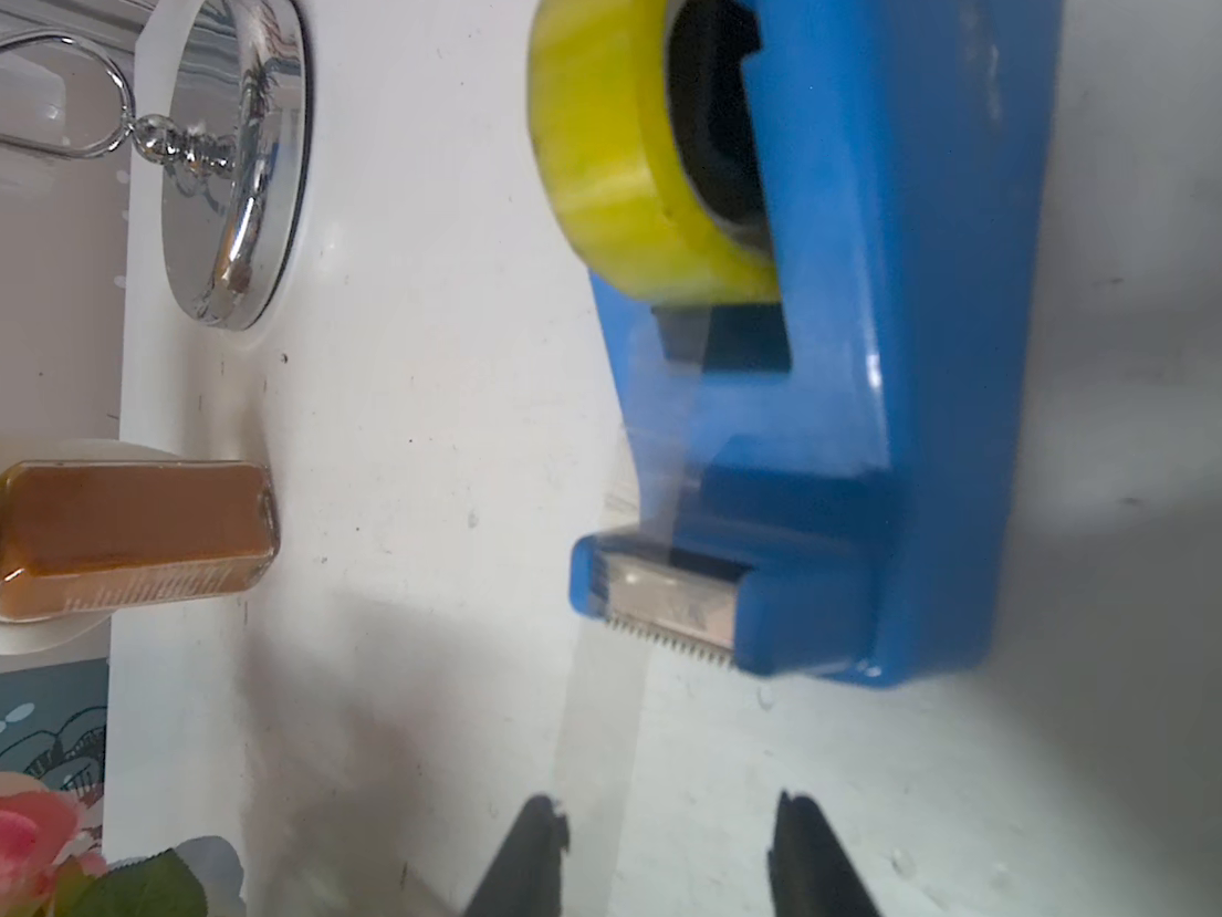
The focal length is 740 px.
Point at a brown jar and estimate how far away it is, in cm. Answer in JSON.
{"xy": [79, 535], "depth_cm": 26.0}
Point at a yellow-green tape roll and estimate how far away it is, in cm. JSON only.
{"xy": [646, 231], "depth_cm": 8.4}
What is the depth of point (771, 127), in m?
0.09
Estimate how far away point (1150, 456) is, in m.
0.10
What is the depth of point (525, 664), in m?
0.19
